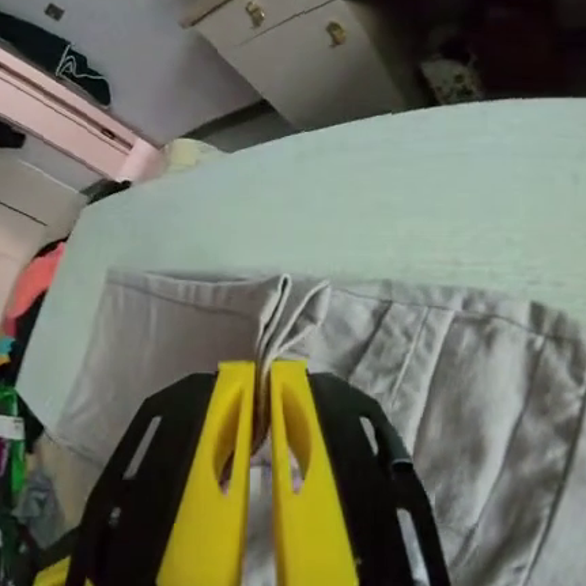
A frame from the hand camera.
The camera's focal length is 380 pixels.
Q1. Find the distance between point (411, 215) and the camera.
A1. 30.6cm

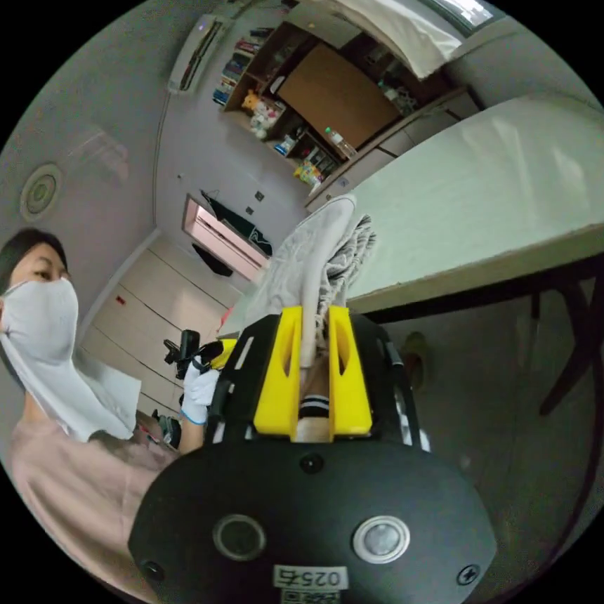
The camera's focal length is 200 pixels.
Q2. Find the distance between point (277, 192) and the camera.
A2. 221.5cm

